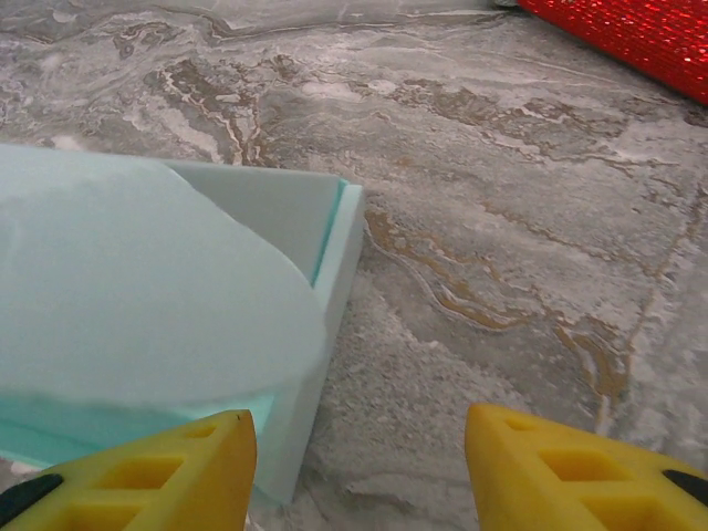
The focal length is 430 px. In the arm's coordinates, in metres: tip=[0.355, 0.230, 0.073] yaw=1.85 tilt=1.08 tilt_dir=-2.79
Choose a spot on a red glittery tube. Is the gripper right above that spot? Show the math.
Red glittery tube: at (657, 35)
Where the gripper would land: (382, 478)
Error right in the image ≈ 0.145 m
Error up in the image ≈ 0.183 m
Image right, in the arm's axes = (cos(yaw), sin(yaw)) = (cos(1.85), sin(1.85)) = (-0.276, 0.961)
Image up, in the arm's axes = (-sin(yaw), cos(yaw)) = (-0.961, -0.276)
Move = error right * image right + error up * image up = 0.145 * (-0.276, 0.961) + 0.183 * (-0.961, -0.276) = (-0.216, 0.089) m
Target = tip + move = (0.355, 0.230) + (-0.216, 0.089) = (0.139, 0.319) m
Distance to move = sqrt((-0.216)^2 + 0.089^2) = 0.234 m
Lined up (within 0.02 m)? 0.234 >= 0.02, so no
